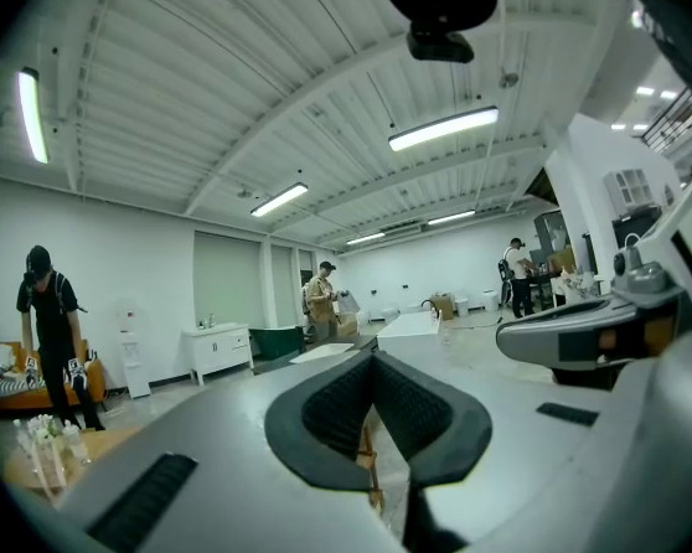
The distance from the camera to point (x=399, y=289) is 5.23 m.
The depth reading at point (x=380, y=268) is 5.45 m.
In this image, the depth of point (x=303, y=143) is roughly 1.84 m.
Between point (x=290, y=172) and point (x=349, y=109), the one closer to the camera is point (x=349, y=109).
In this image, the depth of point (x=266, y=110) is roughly 1.33 m.
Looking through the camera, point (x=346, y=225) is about 4.66 m away.
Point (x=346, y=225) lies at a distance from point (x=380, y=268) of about 1.67 m.
